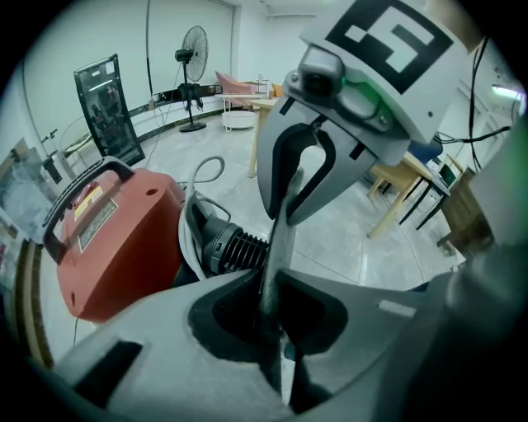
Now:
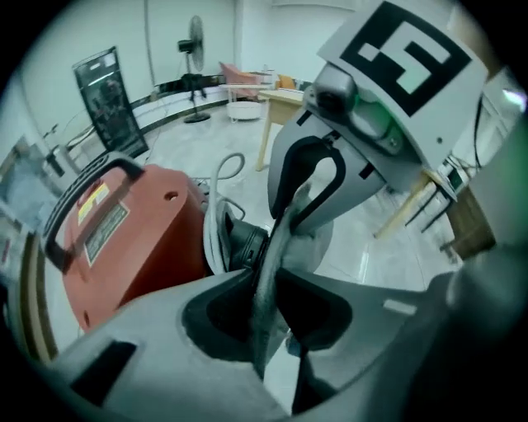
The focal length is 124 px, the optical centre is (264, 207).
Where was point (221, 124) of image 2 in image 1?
[216, 133]
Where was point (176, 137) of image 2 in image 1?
[172, 146]
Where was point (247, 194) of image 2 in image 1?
[239, 200]
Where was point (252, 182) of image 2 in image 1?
[243, 188]
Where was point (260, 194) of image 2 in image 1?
[252, 199]
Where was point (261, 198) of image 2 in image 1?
[254, 203]
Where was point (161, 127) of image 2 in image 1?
[157, 136]
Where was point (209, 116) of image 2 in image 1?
[204, 125]
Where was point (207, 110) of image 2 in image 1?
[203, 119]
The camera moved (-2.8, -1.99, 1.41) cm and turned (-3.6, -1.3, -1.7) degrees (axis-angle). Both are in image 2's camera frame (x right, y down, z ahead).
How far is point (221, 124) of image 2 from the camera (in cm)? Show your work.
Match in image 1: (216, 133)
Lens distortion: too large to triangulate
Depth: about 131.4 cm
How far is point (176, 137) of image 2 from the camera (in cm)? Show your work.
Match in image 1: (172, 146)
Lens distortion: too large to triangulate
Depth: about 109.2 cm
